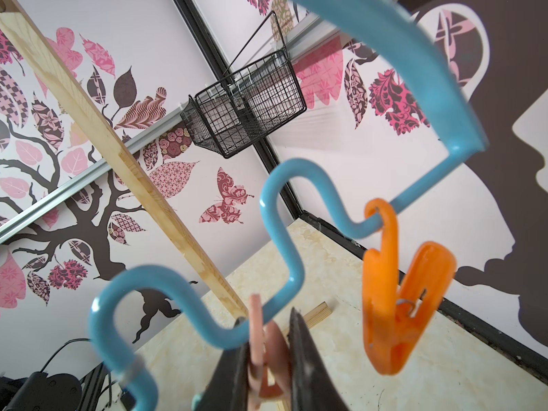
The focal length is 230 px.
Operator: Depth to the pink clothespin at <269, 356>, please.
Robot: around 8 cm
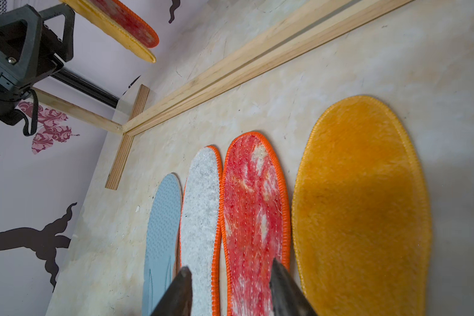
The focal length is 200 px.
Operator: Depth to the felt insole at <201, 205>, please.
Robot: around 24 cm
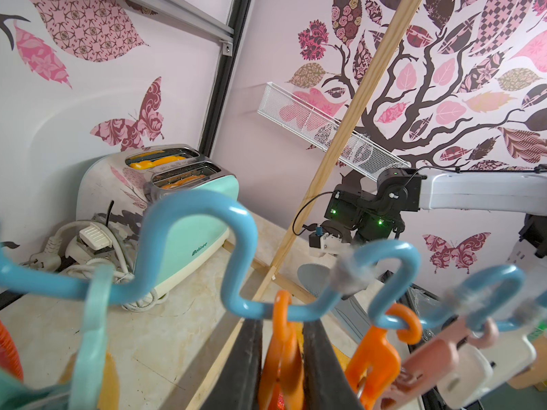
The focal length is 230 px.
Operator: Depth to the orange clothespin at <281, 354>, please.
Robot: around 8 cm
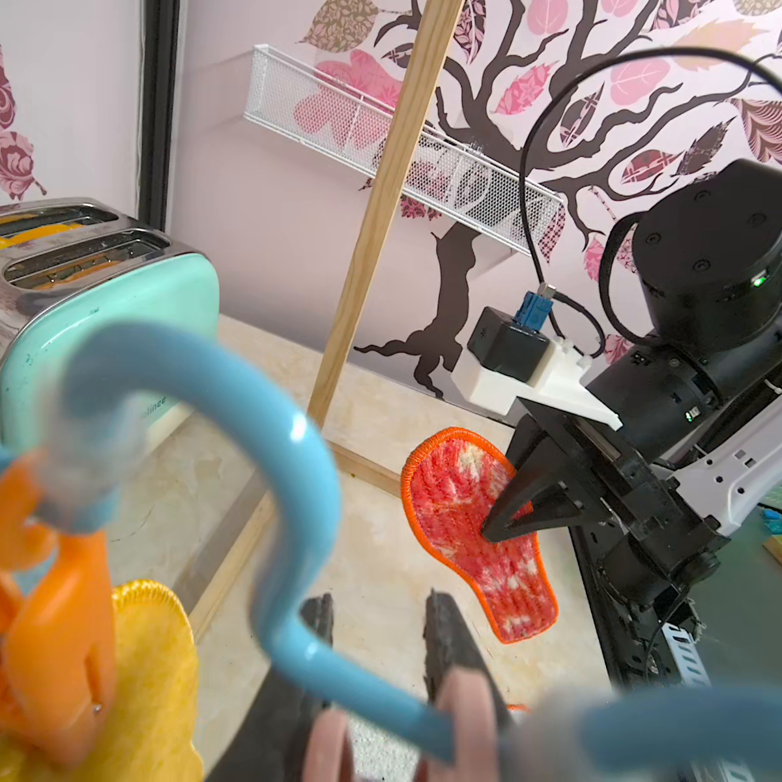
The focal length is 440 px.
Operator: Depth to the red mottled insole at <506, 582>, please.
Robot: around 30 cm
